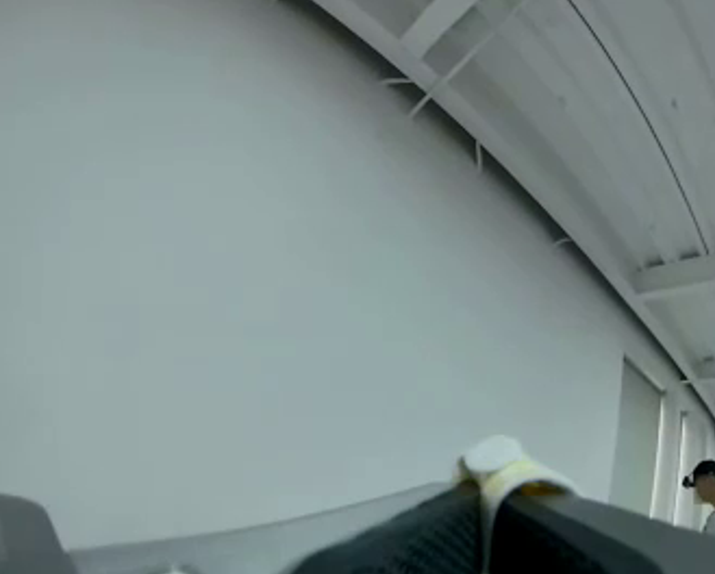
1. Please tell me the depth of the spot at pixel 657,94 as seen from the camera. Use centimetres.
around 85.3 centimetres
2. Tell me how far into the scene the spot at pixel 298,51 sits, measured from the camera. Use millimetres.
around 1152 millimetres
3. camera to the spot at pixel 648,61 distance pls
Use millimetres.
around 789 millimetres
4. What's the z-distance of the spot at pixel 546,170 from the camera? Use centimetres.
around 136.7 centimetres
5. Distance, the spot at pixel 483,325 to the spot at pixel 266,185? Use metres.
around 0.895 metres
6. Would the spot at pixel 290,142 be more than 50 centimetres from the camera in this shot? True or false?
true
